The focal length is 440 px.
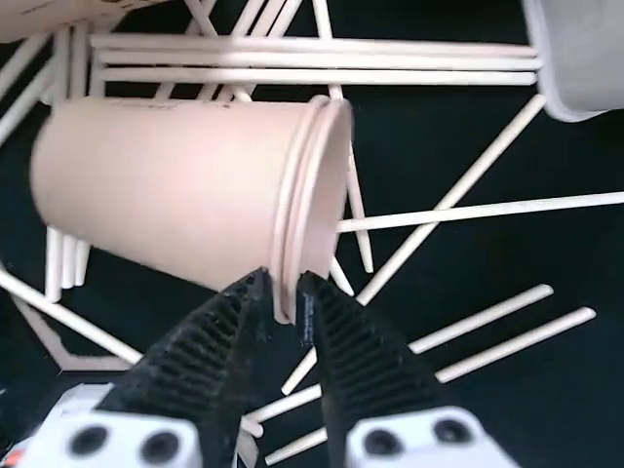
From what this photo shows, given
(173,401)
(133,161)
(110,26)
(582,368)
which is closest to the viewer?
(173,401)

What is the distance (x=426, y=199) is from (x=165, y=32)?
143 mm

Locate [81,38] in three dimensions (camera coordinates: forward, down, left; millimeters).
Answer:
(188, -80, 95)

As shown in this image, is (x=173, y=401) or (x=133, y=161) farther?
(x=133, y=161)

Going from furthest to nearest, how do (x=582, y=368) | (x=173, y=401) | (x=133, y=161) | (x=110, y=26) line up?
(x=582, y=368), (x=110, y=26), (x=133, y=161), (x=173, y=401)

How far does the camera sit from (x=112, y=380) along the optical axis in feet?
0.718

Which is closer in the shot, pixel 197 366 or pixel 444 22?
pixel 197 366

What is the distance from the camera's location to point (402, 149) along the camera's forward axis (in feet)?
0.702

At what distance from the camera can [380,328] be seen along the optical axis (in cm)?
10.5

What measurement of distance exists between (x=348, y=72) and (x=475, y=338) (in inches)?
6.01

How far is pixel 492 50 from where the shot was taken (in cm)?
20.4

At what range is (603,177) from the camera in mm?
231

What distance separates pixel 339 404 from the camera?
0.088 meters

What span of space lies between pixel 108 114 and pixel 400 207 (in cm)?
13.6

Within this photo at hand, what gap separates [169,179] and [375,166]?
103mm

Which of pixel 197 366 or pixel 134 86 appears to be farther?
pixel 134 86

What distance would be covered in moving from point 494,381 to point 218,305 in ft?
0.639

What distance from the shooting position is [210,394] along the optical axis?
0.288 feet

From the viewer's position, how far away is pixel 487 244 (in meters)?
0.229

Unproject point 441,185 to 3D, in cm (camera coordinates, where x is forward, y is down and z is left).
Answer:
(22.0, -2.1, -6.7)

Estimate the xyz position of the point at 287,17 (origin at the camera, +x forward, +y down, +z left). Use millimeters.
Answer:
(195, -93, 8)

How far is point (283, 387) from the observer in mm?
229

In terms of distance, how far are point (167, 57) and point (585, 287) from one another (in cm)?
24.2
